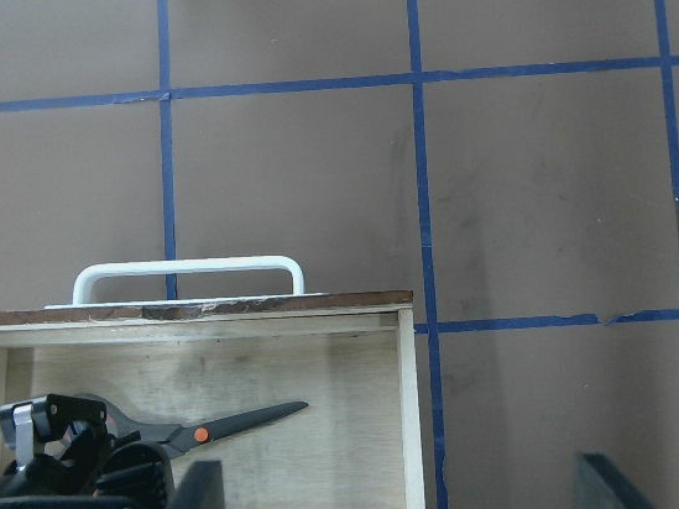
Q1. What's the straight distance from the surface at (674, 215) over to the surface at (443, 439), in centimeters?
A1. ~30.1 centimeters

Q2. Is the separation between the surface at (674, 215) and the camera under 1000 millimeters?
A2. Yes

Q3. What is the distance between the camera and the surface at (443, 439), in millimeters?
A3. ~528 millimeters

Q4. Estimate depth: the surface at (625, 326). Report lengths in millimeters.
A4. ~524 millimeters

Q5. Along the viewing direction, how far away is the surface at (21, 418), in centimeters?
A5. ~29.4 centimeters

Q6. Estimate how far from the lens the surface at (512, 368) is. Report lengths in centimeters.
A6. ~52.7 centimeters

